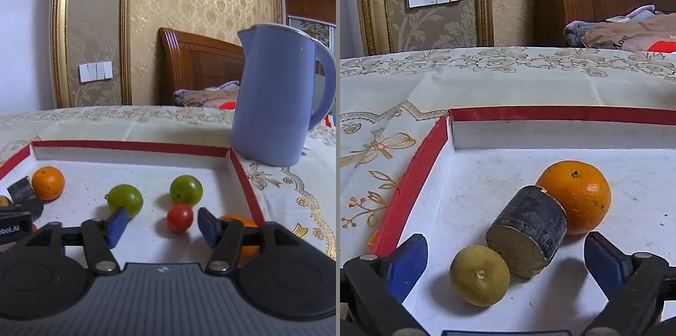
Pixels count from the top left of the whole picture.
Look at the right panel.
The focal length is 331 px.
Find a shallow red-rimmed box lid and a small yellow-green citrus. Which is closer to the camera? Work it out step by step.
Shallow red-rimmed box lid: at (417, 172), depth ≈ 18.6 cm
Small yellow-green citrus: at (480, 275), depth ≈ 13.4 cm
Compare the depths: 13.4 < 18.6
Answer: small yellow-green citrus
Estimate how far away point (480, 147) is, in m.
0.25
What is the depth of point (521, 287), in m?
0.15
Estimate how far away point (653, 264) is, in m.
0.09
